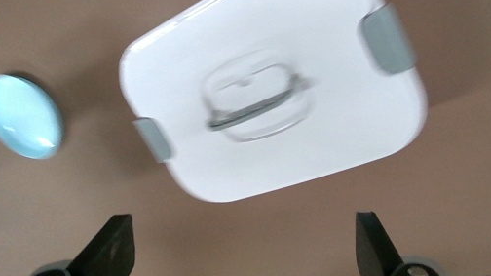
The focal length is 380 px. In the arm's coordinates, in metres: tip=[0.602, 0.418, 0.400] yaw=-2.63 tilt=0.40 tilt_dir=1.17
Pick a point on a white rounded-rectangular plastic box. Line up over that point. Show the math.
White rounded-rectangular plastic box: at (278, 72)
Where the gripper would land: (334, 58)
Gap right in the picture ≈ -0.061 m
Gap up in the picture ≈ -0.021 m
Picture right, in the arm's axes = (cos(yaw), sin(yaw)) = (cos(-2.63), sin(-2.63)) = (-0.872, -0.490)
Picture up, in the arm's axes = (-sin(yaw), cos(yaw)) = (0.490, -0.872)
Move = gap right · picture right + gap up · picture up = -0.061 · (-0.872, -0.490) + (-0.021) · (0.490, -0.872) = (0.043, 0.048) m
Goal = tip + move = (0.602, 0.418) + (0.043, 0.048) = (0.645, 0.466) m
Length of the move = √(0.043² + 0.048²) = 0.064 m
Lined up before the move (within 0.02 m)? 0.064 ≥ 0.02, so no
